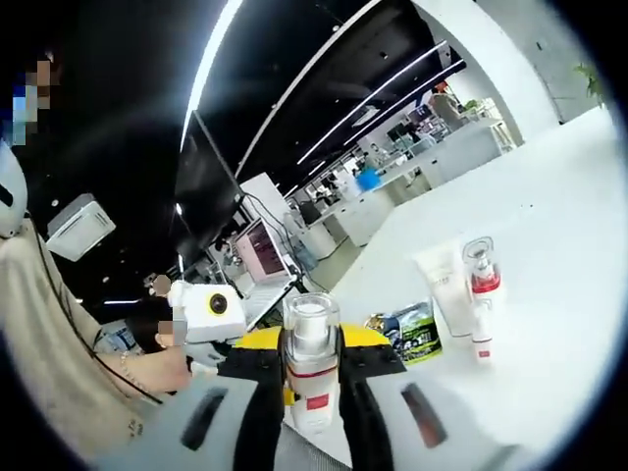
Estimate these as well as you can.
the tube seen at <446, 292> distance to camera - 20 centimeters
closer to viewer pixel <334, 98> vs pixel <418, 319> - Pixel <418, 319>
closest to lens, pixel <344, 246> or pixel <263, 175> - Pixel <344, 246>
pixel <376, 149> behind pixel <473, 292> (depth) - 460 centimeters
viewer distance to pixel <405, 169> - 240 centimeters
